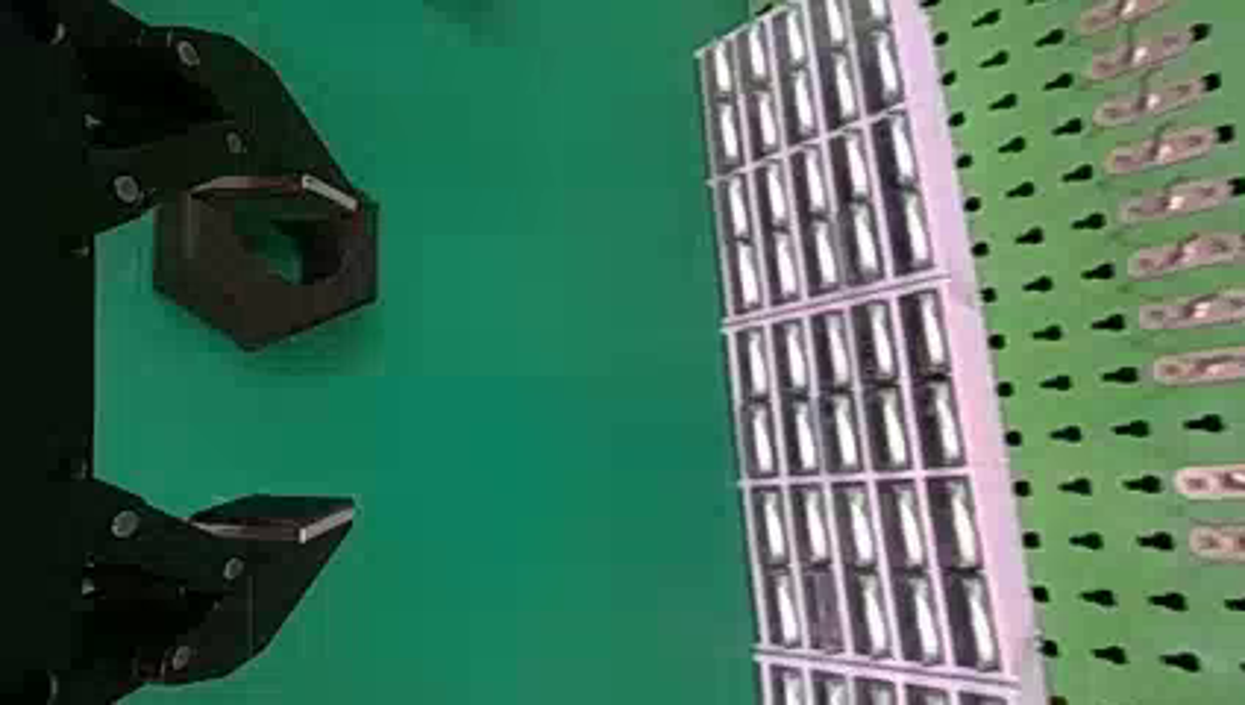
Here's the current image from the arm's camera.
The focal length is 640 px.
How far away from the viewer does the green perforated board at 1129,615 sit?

around 56.4 centimeters

